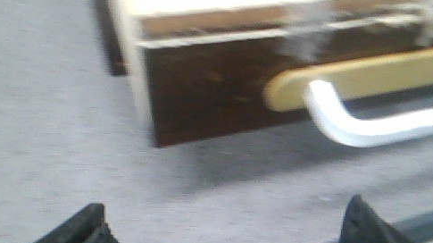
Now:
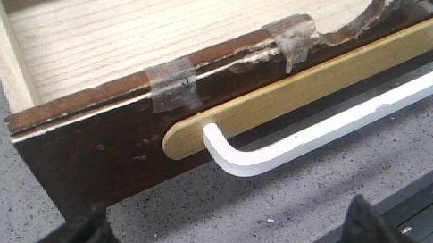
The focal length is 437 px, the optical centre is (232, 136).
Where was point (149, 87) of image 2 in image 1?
[282, 24]
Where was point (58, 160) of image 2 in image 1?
[172, 79]
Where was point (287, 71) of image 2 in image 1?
[419, 45]
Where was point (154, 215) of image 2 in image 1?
[210, 165]
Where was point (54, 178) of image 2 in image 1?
[161, 96]
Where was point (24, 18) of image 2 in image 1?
out of view
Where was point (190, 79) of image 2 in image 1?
[326, 27]
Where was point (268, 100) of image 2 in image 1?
[386, 71]
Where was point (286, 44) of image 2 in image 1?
[431, 13]
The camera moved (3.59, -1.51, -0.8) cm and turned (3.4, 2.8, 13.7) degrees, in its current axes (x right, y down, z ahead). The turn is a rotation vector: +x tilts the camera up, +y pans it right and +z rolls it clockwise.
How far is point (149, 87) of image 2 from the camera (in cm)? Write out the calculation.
Match in image 1: (282, 24)
Lens distortion: small
Without the rotation = (282, 24) rotated by (-3.4, -2.8, -13.7) degrees = (236, 45)
Disparity in x = 236 - 149 = 87 px
Pixels from centre = 236 - 232 = 4 px
Depth = (focal length * move right - pixels from centre * move ahead) / disparity = (437 * 3.59 - 4 * (-0.8)) / 87 = (1568.83 - (-3.2)) / 87 = 1572.03 / 87 = 18.1 cm
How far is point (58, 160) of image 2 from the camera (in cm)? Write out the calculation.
Match in image 1: (172, 79)
Lens distortion: small
Without the rotation = (172, 79) rotated by (-3.4, -2.8, -13.7) degrees = (142, 123)
Disparity in x = 142 - 58 = 84 px
Pixels from centre = 142 - 232 = -90 px
Depth = (focal length * move right - pixels from centre * move ahead) / disparity = (437 * 3.59 - (-90) * (-0.8)) / 84 = (1568.83 - 72) / 84 = 1496.83 / 84 = 17.8 cm
